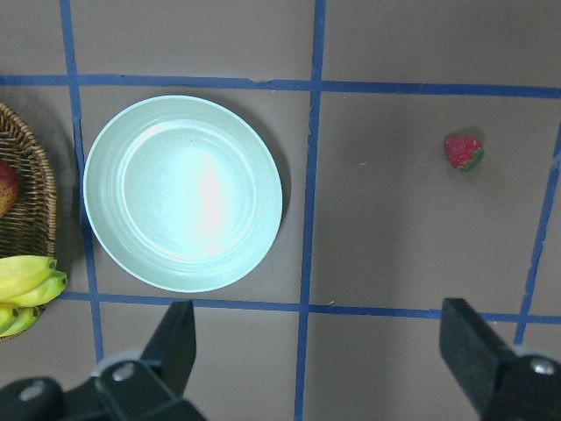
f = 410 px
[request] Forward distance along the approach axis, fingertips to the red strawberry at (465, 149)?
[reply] Estimated 23.1 centimetres.
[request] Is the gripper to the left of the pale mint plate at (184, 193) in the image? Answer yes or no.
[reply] No
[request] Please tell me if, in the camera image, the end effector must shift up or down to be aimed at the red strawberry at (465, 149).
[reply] Move the hand up.
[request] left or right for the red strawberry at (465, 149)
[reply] For the red strawberry at (465, 149), it's right.
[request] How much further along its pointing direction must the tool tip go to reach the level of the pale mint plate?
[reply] Approx. 26.0 centimetres.
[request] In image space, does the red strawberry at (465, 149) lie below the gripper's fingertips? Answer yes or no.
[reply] No.
